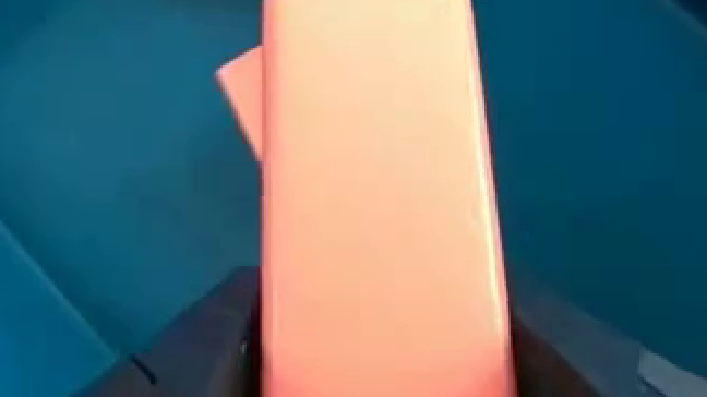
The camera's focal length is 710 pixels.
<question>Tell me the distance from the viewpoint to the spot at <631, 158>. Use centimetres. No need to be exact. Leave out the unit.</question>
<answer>18</answer>
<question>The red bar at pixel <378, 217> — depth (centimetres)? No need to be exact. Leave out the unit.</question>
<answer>9</answer>
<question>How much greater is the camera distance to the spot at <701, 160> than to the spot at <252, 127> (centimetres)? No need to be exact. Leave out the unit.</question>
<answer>3</answer>
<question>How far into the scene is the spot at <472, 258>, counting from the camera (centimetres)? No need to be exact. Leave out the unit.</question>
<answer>9</answer>
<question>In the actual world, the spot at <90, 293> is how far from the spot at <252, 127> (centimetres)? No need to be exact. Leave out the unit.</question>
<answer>7</answer>
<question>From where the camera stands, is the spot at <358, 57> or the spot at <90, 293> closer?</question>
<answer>spot at <358, 57></answer>
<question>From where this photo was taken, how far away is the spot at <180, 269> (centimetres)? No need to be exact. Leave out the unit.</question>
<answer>19</answer>
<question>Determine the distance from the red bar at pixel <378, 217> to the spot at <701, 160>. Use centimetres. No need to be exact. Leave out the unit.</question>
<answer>13</answer>
